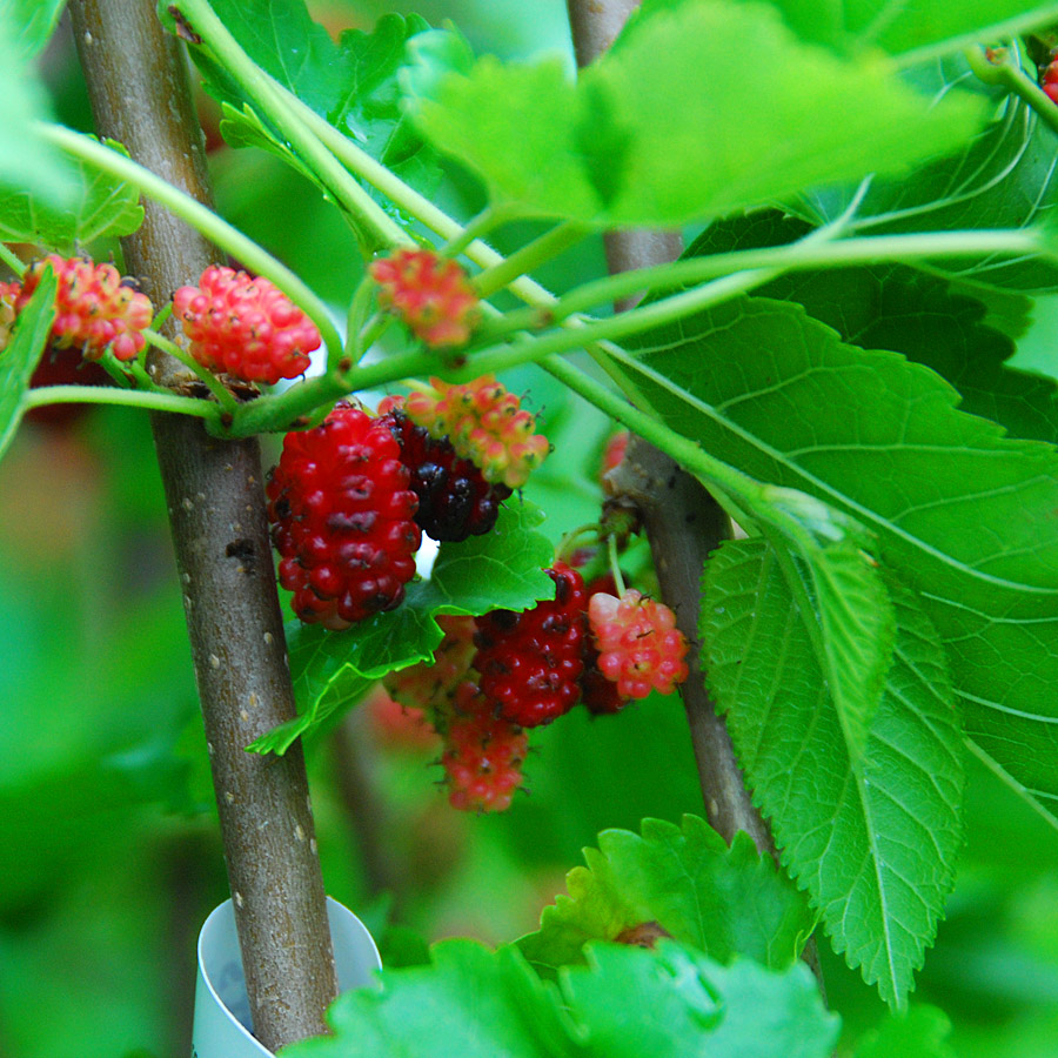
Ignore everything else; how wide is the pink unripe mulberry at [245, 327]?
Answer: 1 cm
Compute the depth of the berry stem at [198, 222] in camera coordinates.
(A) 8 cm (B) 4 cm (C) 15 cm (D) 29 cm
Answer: C
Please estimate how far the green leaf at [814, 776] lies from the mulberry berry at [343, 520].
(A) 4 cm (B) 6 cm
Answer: B
